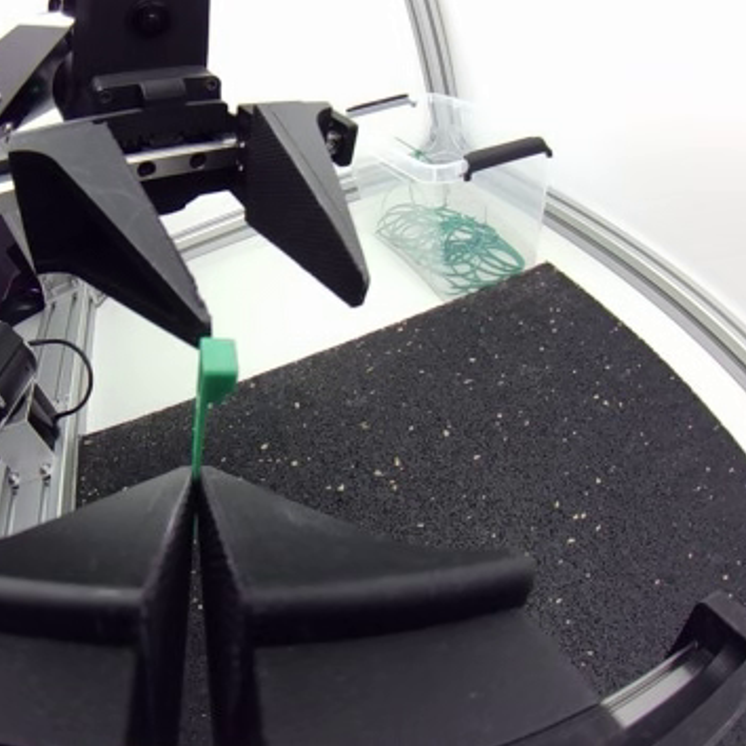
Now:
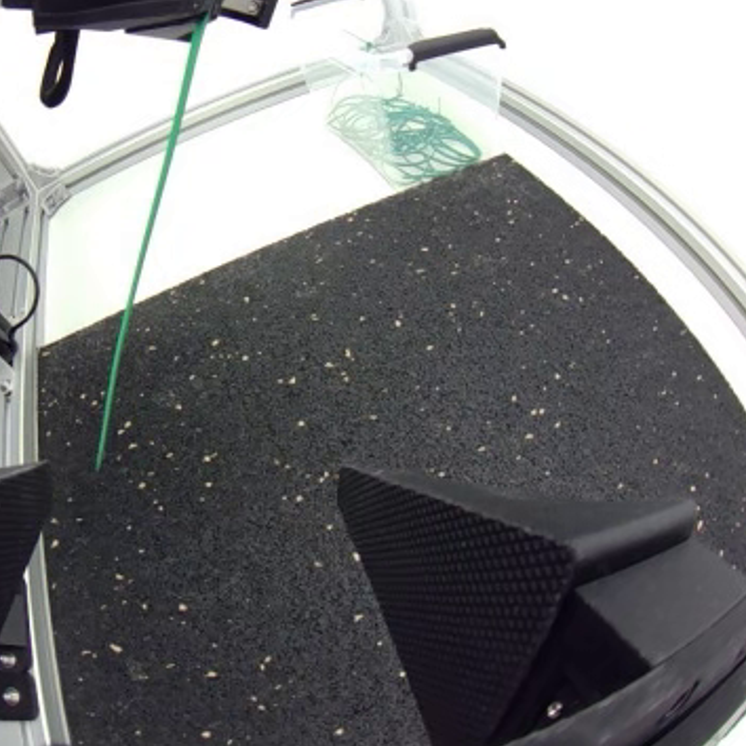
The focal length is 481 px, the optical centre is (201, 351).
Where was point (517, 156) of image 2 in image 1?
[559, 265]
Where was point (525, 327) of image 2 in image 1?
[568, 434]
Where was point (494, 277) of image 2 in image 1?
[538, 386]
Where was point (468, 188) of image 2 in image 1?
[513, 298]
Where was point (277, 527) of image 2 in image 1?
hidden
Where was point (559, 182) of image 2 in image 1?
[598, 288]
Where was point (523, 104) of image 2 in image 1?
[566, 212]
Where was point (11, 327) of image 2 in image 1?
[57, 413]
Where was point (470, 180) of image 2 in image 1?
[515, 289]
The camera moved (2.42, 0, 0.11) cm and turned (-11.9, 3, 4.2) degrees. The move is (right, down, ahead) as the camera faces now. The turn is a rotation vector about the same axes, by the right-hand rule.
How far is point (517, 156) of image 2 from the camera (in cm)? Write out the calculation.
In image 1: (559, 265)
Lens distortion: too large to triangulate
Depth by eye: about 45.3 cm
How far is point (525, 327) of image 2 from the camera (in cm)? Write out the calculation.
In image 1: (568, 434)
Lens distortion: too large to triangulate
Depth by eye: about 32.4 cm
